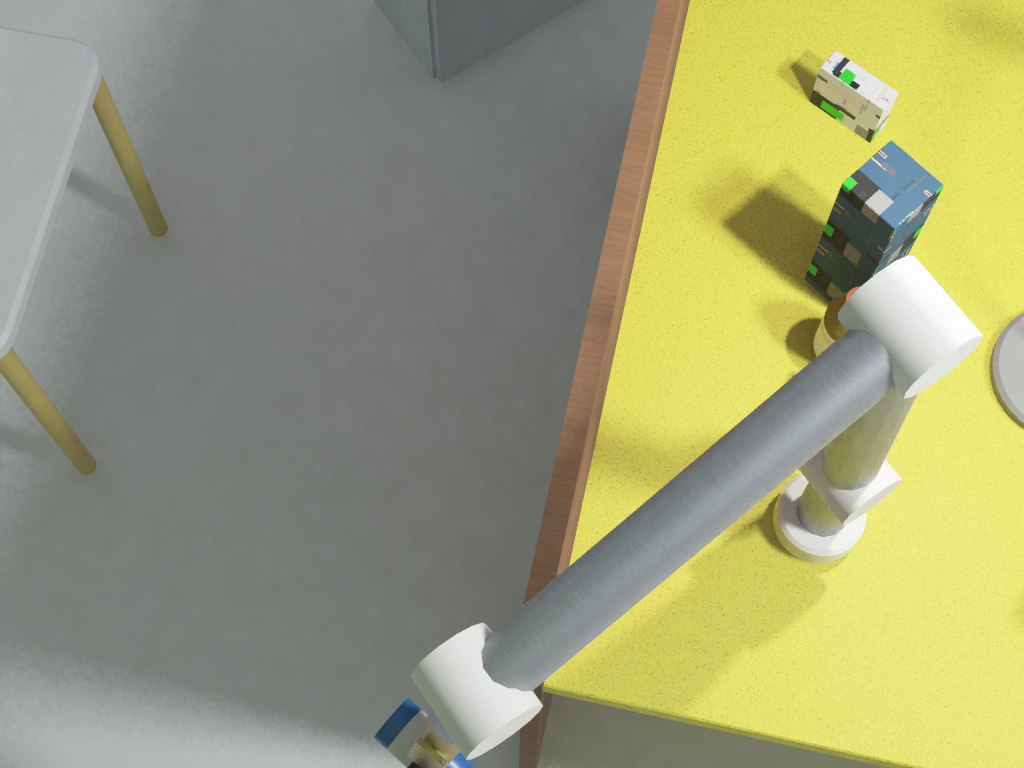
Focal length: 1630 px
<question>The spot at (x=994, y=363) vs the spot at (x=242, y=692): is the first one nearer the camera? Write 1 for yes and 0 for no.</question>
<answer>1</answer>
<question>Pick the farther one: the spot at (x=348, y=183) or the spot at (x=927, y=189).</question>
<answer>The spot at (x=348, y=183)</answer>
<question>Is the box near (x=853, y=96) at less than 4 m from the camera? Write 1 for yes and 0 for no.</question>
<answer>1</answer>
